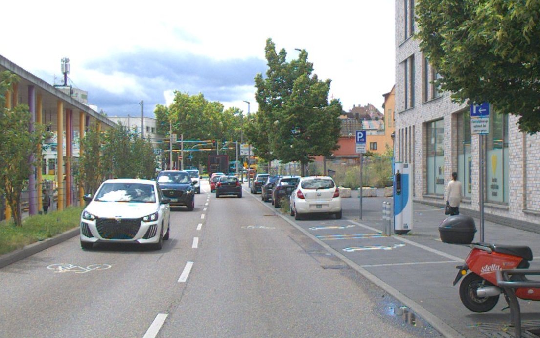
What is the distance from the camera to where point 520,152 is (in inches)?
832

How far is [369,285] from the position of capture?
11.8 metres

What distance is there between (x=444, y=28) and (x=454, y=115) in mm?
24190

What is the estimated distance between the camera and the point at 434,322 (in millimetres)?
8662

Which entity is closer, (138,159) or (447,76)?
(447,76)

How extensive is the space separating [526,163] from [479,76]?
1351 centimetres

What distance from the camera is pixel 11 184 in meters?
19.4

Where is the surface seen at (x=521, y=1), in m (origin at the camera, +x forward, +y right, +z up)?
(6.09, 1.96, 1.24)

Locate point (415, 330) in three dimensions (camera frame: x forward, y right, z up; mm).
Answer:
(8350, 1547, -1637)

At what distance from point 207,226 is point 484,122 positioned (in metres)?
12.4

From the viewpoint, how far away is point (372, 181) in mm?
55850

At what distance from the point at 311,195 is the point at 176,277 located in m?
15.8

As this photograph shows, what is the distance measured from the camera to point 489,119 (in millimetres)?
14561

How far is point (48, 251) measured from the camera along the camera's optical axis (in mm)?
16236

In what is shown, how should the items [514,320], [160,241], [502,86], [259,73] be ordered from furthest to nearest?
[259,73] > [160,241] > [502,86] > [514,320]

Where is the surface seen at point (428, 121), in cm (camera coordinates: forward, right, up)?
(3661, 741, 209)

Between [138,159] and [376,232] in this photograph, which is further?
[138,159]

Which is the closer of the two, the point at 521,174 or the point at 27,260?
the point at 27,260

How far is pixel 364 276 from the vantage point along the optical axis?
12.7m

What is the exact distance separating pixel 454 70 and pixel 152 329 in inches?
158

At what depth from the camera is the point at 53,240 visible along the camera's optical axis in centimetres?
1733

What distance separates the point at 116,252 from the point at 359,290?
6.65 meters

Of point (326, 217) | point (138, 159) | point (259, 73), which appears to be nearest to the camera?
point (326, 217)
